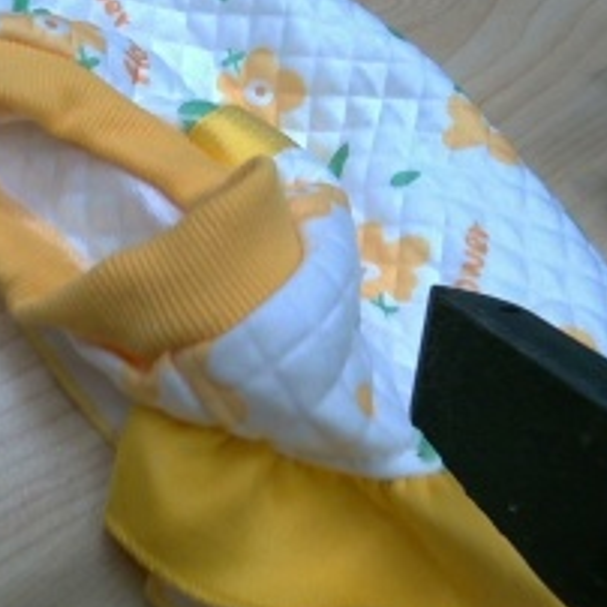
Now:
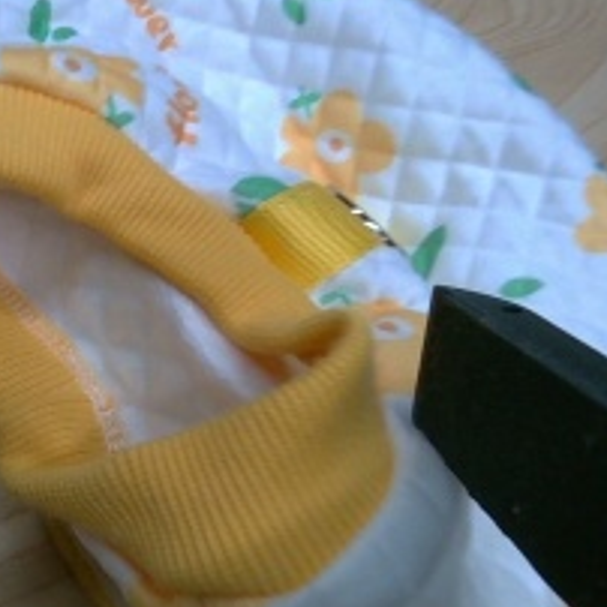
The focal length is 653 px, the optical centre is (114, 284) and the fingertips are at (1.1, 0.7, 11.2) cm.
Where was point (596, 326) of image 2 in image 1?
[460, 199]
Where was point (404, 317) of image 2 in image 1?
[314, 185]
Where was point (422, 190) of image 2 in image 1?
[328, 120]
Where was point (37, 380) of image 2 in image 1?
[39, 255]
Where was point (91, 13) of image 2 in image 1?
out of view
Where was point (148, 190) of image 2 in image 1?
[114, 109]
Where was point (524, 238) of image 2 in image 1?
[406, 145]
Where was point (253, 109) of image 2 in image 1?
[194, 69]
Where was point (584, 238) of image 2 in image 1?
[449, 140]
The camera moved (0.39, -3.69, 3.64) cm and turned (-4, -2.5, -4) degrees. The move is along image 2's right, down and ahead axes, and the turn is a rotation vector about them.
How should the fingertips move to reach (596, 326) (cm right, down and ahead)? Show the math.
In image 1: (460, 199)
Lens distortion: small
Without the rotation = (460, 199) rotated by (4, 2.5, 4) degrees = (508, 176)
Shift in y = 176 - 326 = -150 px
Pixels from centre = 176 - 284 = -108 px
Depth = (focal length × move down - pixels from centre × move ahead) / shift = (653 × (-3.69) - (-108) × 3.64) / (-150) = (-2409.57 - (-393.12)) / (-150) = -2016.45 / (-150) = 13.4 cm
Right of the camera = (x - centre x) × depth / focal length = (596 - 114) × 13.4 / 653 = 9.9 cm
Down from the camera = (y - centre y) × depth / focal length = (326 - 284) × 13.4 / 653 = 0.9 cm
From the fingertips = (right, down, depth) - fingertips = (9.9, 0.9, 13.4) - (1.1, 0.7, 11.2) = (8.8, 0.2, 2.2) cm
Between the fingers? no
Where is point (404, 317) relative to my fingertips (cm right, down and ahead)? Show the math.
In image 1: (314, 185)
Lens distortion: small
Without the rotation = (314, 185) rotated by (4, 2.5, 4) degrees = (357, 152)
Shift in y = 152 - 317 = -165 px
Pixels from centre = 152 - 284 = -132 px
Depth = (focal length × move down - pixels from centre × move ahead) / shift = (653 × (-3.69) - (-132) × 3.64) / (-165) = (-2409.57 - (-480.48)) / (-165) = -1929.09 / (-165) = 11.7 cm
Right of the camera = (x - centre x) × depth / focal length = (404 - 114) × 11.7 / 653 = 5.2 cm
Down from the camera = (y - centre y) × depth / focal length = (317 - 284) × 11.7 / 653 = 0.6 cm
From the fingertips = (right, down, depth) - fingertips = (5.2, 0.6, 11.7) - (1.1, 0.7, 11.2) = (4.1, -0.1, 0.5) cm
Between the fingers? maybe
